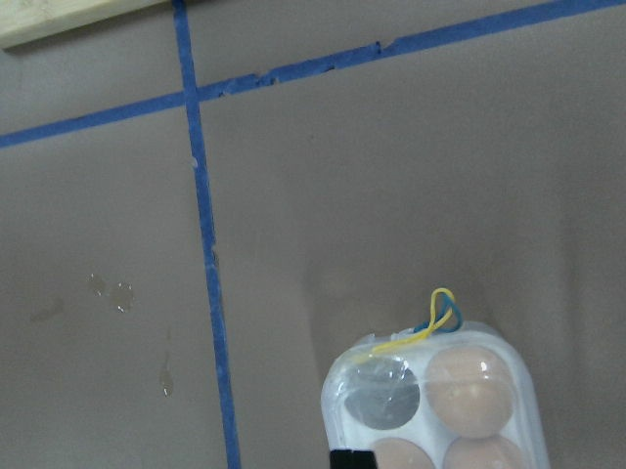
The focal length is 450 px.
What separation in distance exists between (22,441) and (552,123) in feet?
1.468

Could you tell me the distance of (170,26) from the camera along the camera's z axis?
310mm

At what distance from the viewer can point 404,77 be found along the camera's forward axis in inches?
10.53

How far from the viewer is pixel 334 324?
0.285 m

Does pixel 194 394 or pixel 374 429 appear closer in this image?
pixel 374 429

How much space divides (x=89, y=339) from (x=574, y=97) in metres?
0.359

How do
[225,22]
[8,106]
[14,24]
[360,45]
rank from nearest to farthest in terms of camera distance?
1. [360,45]
2. [225,22]
3. [14,24]
4. [8,106]

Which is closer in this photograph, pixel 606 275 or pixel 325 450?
pixel 606 275

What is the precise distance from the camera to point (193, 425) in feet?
1.041

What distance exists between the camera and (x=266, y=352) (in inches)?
11.78

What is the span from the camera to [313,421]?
0.292 m

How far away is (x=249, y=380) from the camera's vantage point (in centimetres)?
30.3

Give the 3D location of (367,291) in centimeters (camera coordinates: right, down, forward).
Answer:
(3.3, 3.6, 27.9)

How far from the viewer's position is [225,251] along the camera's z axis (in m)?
0.305

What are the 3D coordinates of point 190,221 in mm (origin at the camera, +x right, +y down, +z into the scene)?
(-85, -8, 312)

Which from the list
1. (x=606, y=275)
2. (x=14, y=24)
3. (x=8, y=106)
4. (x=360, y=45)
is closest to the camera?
(x=606, y=275)

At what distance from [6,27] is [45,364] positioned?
256mm

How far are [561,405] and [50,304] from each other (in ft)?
1.176

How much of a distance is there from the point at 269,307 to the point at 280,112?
127 mm

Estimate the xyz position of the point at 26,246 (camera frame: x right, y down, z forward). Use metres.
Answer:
(-0.225, 0.011, 0.354)

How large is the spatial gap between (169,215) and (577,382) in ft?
0.892

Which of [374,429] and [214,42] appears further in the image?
[214,42]

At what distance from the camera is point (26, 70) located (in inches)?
13.67
